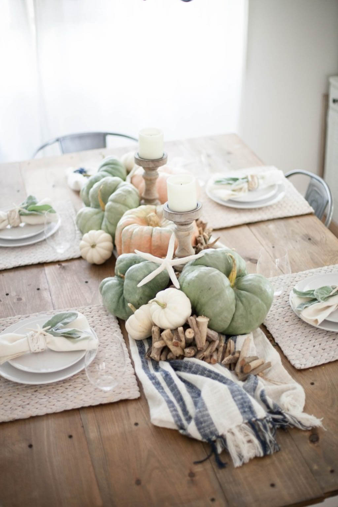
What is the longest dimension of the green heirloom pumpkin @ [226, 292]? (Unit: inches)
9.5 inches
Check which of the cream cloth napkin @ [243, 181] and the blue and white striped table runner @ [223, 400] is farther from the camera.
the cream cloth napkin
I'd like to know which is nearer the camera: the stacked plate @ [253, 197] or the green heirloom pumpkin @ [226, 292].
the green heirloom pumpkin
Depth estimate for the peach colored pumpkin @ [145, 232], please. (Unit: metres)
2.348 metres
